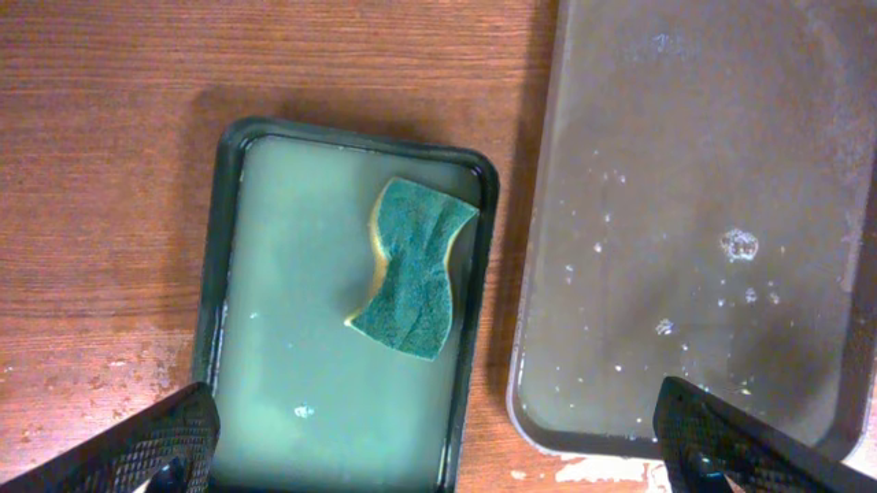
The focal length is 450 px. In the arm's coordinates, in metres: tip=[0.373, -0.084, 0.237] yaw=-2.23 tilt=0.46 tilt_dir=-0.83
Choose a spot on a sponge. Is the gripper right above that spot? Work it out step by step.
Sponge: at (411, 267)
Going straight down, the gripper lands at: (412, 293)
Offset right in the picture ≈ 0.000 m
Offset up in the picture ≈ 0.019 m
Picture right, in the arm's axes = (cos(yaw), sin(yaw)) = (cos(-2.23), sin(-2.23)) = (-0.612, -0.790)
Picture up, in the arm's axes = (-sin(yaw), cos(yaw)) = (0.790, -0.612)
Move = offset right × picture right + offset up × picture up = 0.000 × (-0.612, -0.790) + 0.019 × (0.790, -0.612) = (0.015, -0.012) m
Target = tip + move = (0.373, -0.084) + (0.015, -0.012) = (0.388, -0.096) m
Distance to move = √(0.015² + (-0.012)²) = 0.019 m
Lined up (within 0.02 m)? 0.019 < 0.02, so yes
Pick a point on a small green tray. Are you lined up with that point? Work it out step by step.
Small green tray: at (221, 271)
Going straight down, the gripper lands at: (412, 293)
Offset right in the picture ≈ -0.136 m
Offset up in the picture ≈ 0.015 m
Picture right, in the arm's axes = (cos(yaw), sin(yaw)) = (cos(-2.23), sin(-2.23)) = (-0.612, -0.790)
Picture up, in the arm's axes = (-sin(yaw), cos(yaw)) = (0.790, -0.612)
Move = offset right × picture right + offset up × picture up = -0.136 × (-0.612, -0.790) + 0.015 × (0.790, -0.612) = (0.095, 0.098) m
Target = tip + move = (0.373, -0.084) + (0.095, 0.098) = (0.468, 0.014) m
Distance to move = √(0.095² + 0.098²) = 0.136 m
Lined up (within 0.02 m)? 0.136 ≥ 0.02, so no
